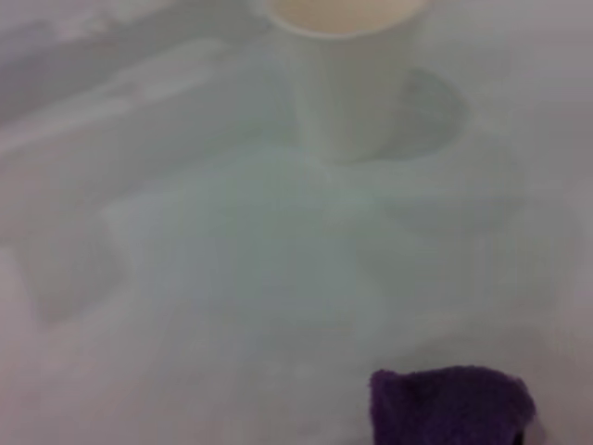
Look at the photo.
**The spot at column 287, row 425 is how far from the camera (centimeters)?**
Around 23.1 cm.

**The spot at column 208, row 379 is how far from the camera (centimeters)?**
Around 24.6 cm.

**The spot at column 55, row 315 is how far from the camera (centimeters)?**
Around 27.5 cm.

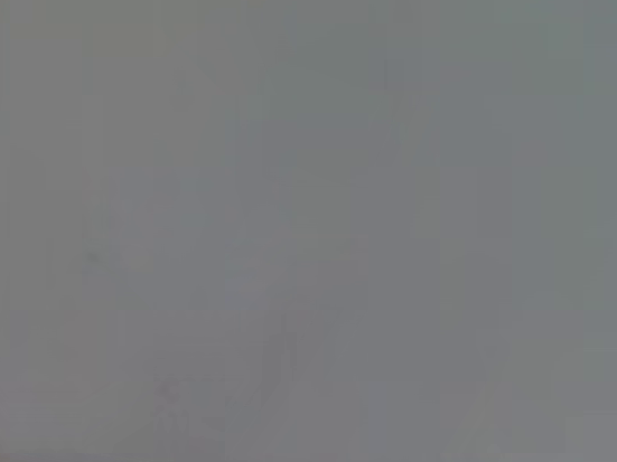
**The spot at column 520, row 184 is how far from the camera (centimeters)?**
Around 29.8 cm.

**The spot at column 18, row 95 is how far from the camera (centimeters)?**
Around 30.9 cm.

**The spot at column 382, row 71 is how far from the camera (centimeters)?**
Around 30.0 cm.

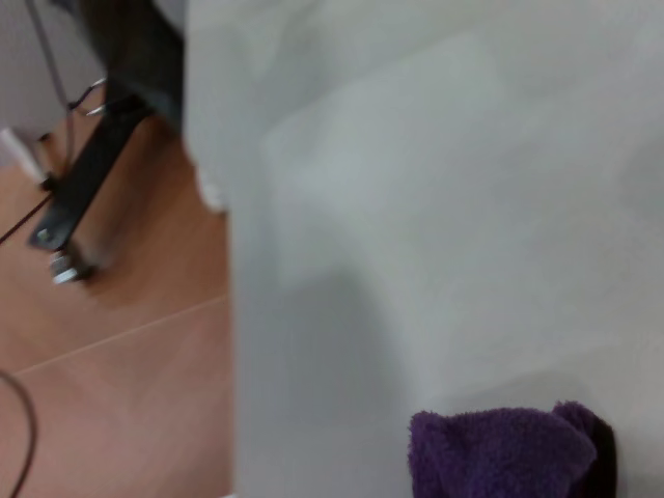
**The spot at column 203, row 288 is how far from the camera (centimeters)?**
Around 54.5 cm.

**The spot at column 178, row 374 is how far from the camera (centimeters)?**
Around 50.5 cm.

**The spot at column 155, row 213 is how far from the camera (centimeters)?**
Around 60.8 cm.

